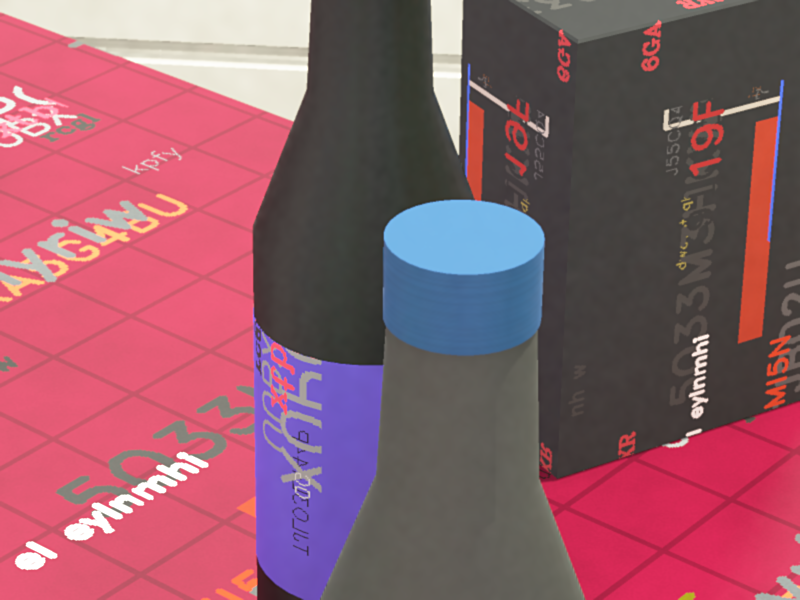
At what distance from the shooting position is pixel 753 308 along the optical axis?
0.903 m

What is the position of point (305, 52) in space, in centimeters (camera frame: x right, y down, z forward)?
(-5.4, -14.2, 164.3)

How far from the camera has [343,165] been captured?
27.86 inches

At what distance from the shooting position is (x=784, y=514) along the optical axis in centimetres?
87.5

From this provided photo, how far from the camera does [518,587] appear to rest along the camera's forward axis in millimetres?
553

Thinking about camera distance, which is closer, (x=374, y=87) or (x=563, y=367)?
(x=374, y=87)

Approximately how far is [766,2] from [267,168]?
0.920ft

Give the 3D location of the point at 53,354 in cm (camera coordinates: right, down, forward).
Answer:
(-11.5, 1.8, 95.4)

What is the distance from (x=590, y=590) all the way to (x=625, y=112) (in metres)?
0.140

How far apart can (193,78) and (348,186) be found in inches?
37.28

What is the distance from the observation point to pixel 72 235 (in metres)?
1.029

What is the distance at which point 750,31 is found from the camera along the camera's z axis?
0.852 meters

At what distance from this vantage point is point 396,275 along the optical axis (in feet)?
1.738

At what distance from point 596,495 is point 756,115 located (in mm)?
126

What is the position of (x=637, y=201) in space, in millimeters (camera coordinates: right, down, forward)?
(71, -29, 857)

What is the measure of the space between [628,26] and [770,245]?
0.342 feet

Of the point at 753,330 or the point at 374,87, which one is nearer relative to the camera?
the point at 374,87

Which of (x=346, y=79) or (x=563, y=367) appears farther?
(x=563, y=367)

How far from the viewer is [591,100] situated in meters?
0.831

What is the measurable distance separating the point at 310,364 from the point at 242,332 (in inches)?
9.62

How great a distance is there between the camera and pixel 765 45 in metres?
0.858
